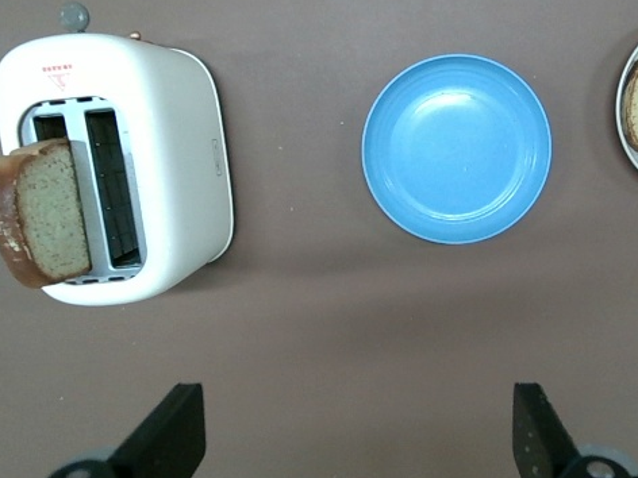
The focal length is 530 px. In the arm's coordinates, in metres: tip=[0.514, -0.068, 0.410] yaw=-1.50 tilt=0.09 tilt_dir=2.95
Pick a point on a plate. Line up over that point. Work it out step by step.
Plate: pixel (457, 135)
Where the gripper would land: (393, 187)
Error right in the image: about 0.070 m
Error up in the image: about 0.054 m
Image right, in the arm's axes = (cos(yaw), sin(yaw)) = (cos(-1.50), sin(-1.50)) = (0.071, -0.997)
Image up, in the arm's axes = (-sin(yaw), cos(yaw)) = (0.997, 0.071)
Move = error right * image right + error up * image up = 0.070 * (0.071, -0.997) + 0.054 * (0.997, 0.071) = (0.059, -0.066) m
Target = tip + move = (0.514, -0.068) + (0.059, -0.066) = (0.573, -0.134) m
Length of the move = sqrt(0.059^2 + (-0.066)^2) = 0.089 m
Lined up already (within 0.02 m)? 0.089 >= 0.02, so no
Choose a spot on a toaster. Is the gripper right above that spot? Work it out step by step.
Toaster: pixel (135, 105)
Where the gripper would land: (393, 187)
Error right in the image: about -0.198 m
Error up in the image: about 0.091 m
Image right, in the arm's axes = (cos(yaw), sin(yaw)) = (cos(-1.50), sin(-1.50)) = (0.071, -0.997)
Image up, in the arm's axes = (-sin(yaw), cos(yaw)) = (0.997, 0.071)
Move = error right * image right + error up * image up = -0.198 * (0.071, -0.997) + 0.091 * (0.997, 0.071) = (0.077, 0.204) m
Target = tip + move = (0.514, -0.068) + (0.077, 0.204) = (0.591, 0.136) m
Length of the move = sqrt(0.077^2 + 0.204^2) = 0.218 m
Lined up (within 0.02 m)? 0.218 >= 0.02, so no
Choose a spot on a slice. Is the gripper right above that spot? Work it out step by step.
Slice: pixel (33, 196)
Where the gripper would land: (393, 187)
Error right in the image: about -0.252 m
Error up in the image: about 0.029 m
Image right, in the arm's axes = (cos(yaw), sin(yaw)) = (cos(-1.50), sin(-1.50)) = (0.071, -0.997)
Image up, in the arm's axes = (-sin(yaw), cos(yaw)) = (0.997, 0.071)
Move = error right * image right + error up * image up = -0.252 * (0.071, -0.997) + 0.029 * (0.997, 0.071) = (0.011, 0.253) m
Target = tip + move = (0.514, -0.068) + (0.011, 0.253) = (0.525, 0.185) m
Length of the move = sqrt(0.011^2 + 0.253^2) = 0.253 m
Lined up (within 0.02 m)? 0.253 >= 0.02, so no
